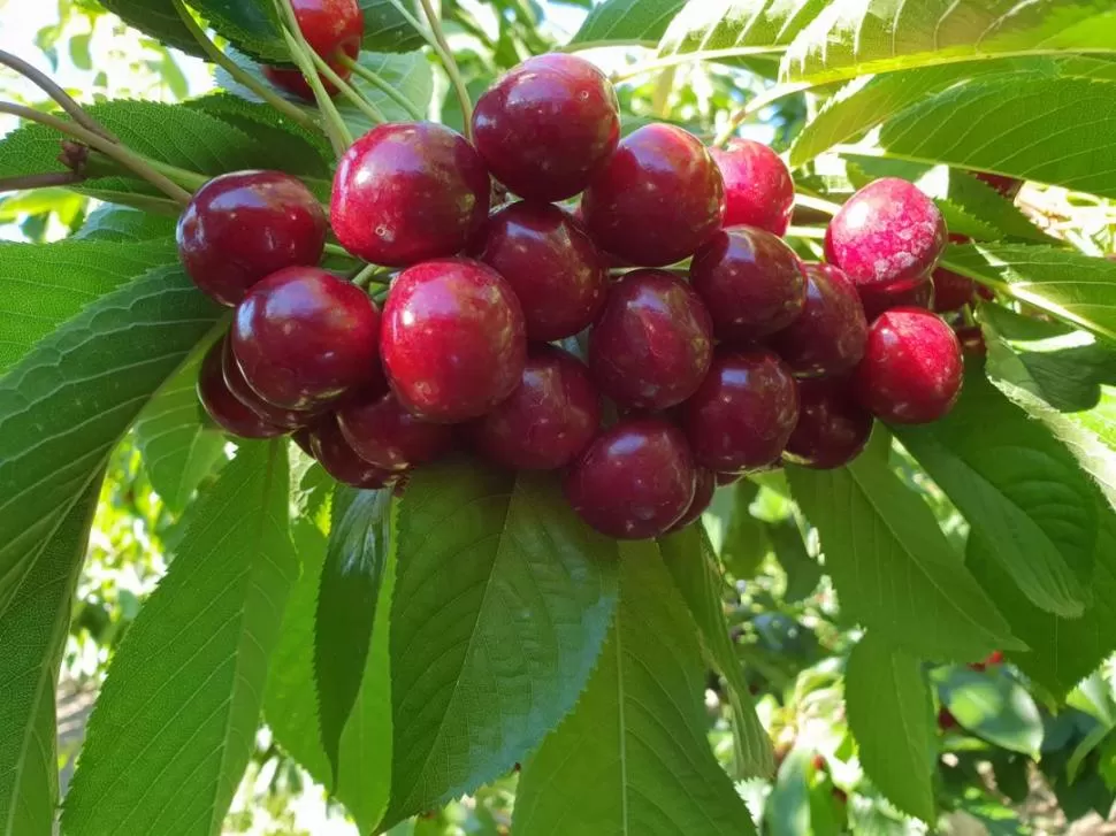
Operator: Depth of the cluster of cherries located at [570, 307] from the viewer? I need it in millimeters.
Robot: The distance between the lens and the cluster of cherries located at [570, 307] is 239 mm.
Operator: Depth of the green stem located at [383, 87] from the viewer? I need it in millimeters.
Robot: The distance between the lens and the green stem located at [383, 87] is 299 mm.
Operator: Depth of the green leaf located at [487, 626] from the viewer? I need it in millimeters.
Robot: The distance between the lens and the green leaf located at [487, 626] is 245 mm.
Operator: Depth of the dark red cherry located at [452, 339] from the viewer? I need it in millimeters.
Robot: The distance between the lens and the dark red cherry located at [452, 339] is 221 mm.
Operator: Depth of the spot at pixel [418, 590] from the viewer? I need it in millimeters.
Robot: The distance between the lens and the spot at pixel [418, 590] is 246 mm.
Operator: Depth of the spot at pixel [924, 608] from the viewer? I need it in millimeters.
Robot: The distance between the lens and the spot at pixel [924, 608] is 348 mm.
